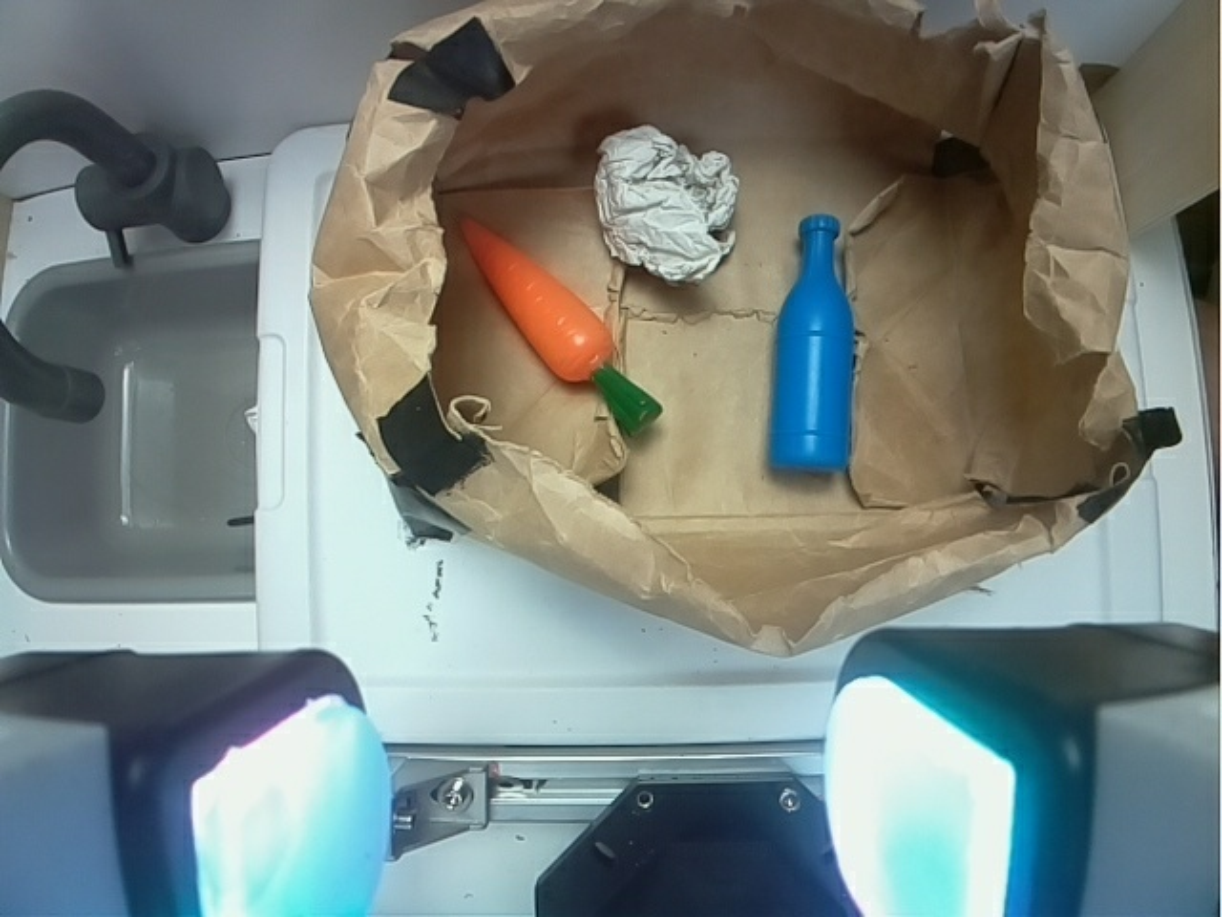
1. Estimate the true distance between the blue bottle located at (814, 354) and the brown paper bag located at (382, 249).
17.0cm
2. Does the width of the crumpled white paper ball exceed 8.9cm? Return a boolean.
false
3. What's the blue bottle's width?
3.1cm
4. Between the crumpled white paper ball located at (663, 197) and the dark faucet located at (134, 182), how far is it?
24.6cm
